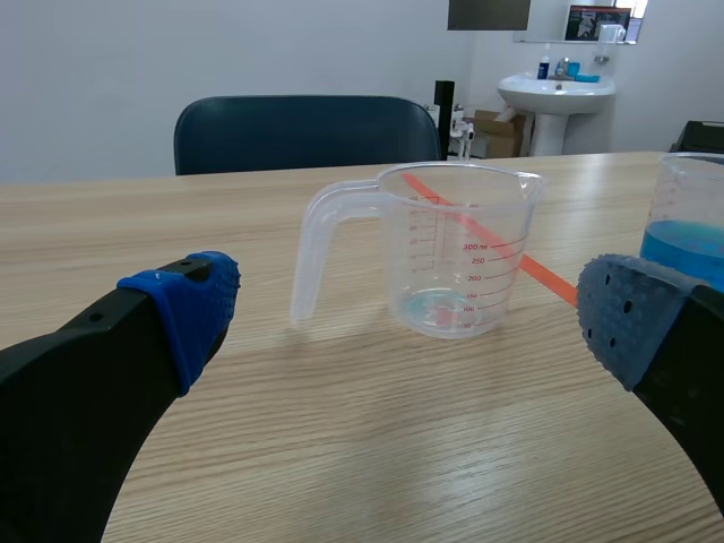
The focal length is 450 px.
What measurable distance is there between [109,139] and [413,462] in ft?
3.79

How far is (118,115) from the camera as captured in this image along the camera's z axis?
105.3 centimetres

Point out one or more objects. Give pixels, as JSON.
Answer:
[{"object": "clear beaker", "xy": [453, 265]}]

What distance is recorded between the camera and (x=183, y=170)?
0.67m

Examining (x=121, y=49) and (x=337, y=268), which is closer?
(x=337, y=268)

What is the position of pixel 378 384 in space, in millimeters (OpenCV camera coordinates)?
(6, 54, 230)

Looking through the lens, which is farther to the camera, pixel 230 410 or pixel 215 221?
pixel 215 221

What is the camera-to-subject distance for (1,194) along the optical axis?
1.574 feet

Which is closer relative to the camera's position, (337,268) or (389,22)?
(337,268)

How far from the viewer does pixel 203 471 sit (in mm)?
179

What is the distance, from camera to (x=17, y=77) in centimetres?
90.3

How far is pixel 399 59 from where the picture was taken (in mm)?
1725

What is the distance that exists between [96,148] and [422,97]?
135.9 centimetres

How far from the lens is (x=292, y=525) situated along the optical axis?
0.16 meters

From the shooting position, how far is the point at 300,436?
0.650ft

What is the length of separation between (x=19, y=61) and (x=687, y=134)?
2.86 metres

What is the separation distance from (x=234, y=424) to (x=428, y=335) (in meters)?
0.12

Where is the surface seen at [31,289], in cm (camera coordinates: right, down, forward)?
(-22.9, 0.6, 30.2)
